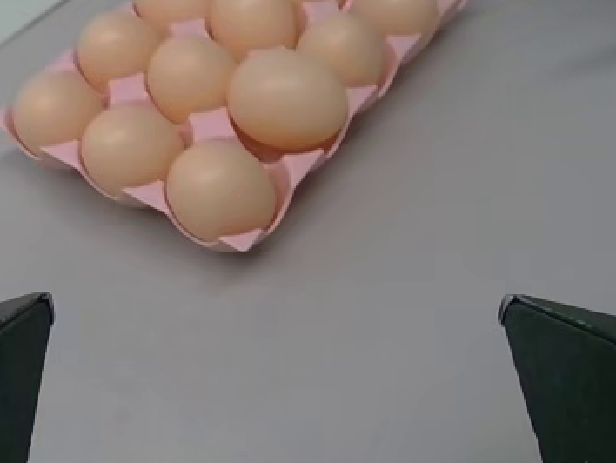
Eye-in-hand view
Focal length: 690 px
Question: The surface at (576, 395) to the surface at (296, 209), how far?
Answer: About 212 millimeters.

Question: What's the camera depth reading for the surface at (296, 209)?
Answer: About 295 millimeters.

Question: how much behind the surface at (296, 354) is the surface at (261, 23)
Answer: About 70 millimeters.

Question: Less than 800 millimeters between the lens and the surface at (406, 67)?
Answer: Yes.

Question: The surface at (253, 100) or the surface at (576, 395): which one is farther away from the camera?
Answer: The surface at (253, 100).

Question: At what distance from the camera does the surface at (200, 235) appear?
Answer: About 256 millimeters.

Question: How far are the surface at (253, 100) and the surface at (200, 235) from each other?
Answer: About 59 millimeters.

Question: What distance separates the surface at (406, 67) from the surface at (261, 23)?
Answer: About 87 millimeters.

